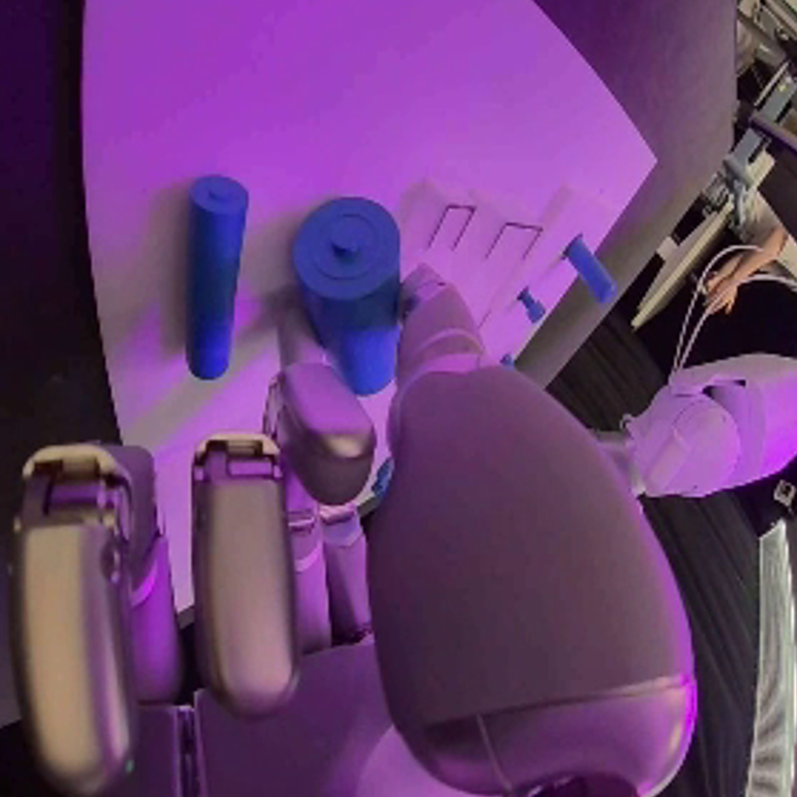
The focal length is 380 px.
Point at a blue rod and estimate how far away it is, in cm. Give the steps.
Location: (215, 272)
Endpoints: (209, 379), (219, 179)
Apparent size = √((219 − 209)² + (379 − 179)²) = 200 px
Real size ≈ 4.8 cm
Depth = focal length × real size ÷ apparent size = 380 × 4.8 ÷ 200 = 9.1 cm
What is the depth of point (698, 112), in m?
0.252
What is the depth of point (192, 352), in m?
0.103
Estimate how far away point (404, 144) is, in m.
0.115
